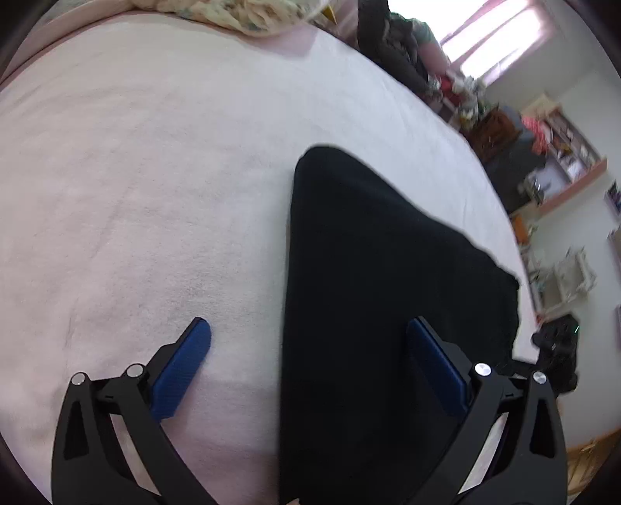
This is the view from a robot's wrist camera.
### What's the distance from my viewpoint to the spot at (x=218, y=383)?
Its depth is about 93 millimetres.

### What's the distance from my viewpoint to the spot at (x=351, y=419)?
Its depth is about 102 millimetres.

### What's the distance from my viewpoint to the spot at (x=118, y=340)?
Its depth is about 76 millimetres.

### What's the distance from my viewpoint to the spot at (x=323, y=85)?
Its depth is about 321 millimetres.

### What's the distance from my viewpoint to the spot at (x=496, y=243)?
Its depth is about 514 millimetres.

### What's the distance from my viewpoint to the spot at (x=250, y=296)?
Its depth is about 123 millimetres.

